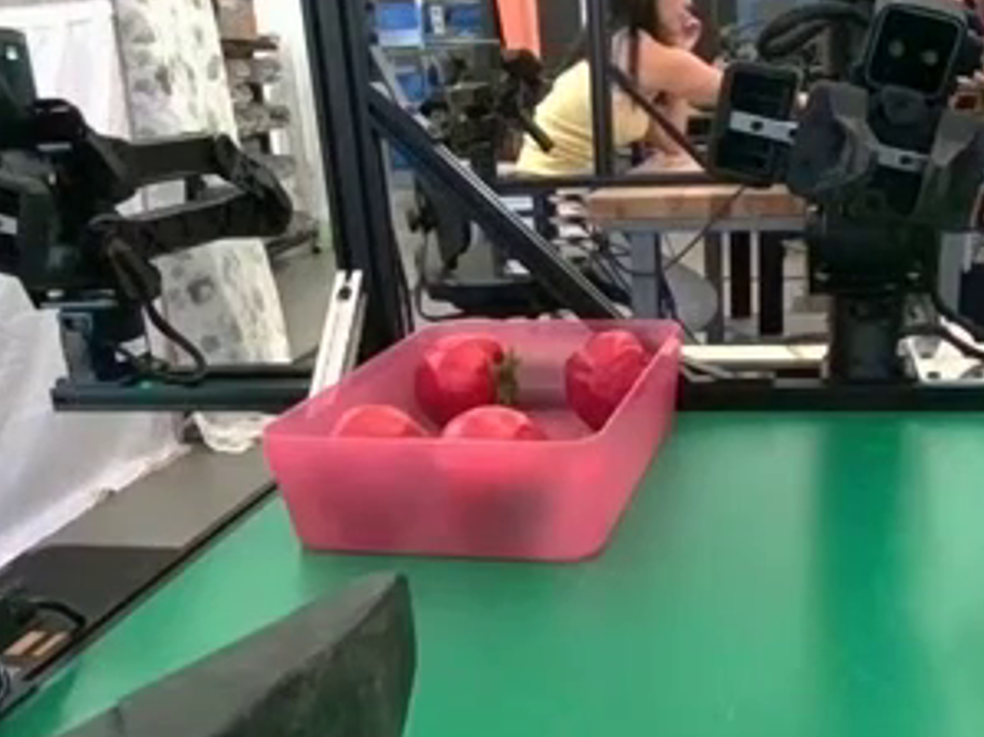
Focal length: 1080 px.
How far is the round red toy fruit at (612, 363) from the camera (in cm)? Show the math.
Physical size ≈ 6.2 cm
Opposite edges: (570, 406), (636, 341)
Size in the image = √((636 - 570)² + (406 - 341)²) = 93 px
Depth = focal length · physical size / size in the image = 1080 · 6.2 / 93 = 72.0 cm
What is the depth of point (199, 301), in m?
3.440
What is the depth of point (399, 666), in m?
0.114
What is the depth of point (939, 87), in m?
0.567
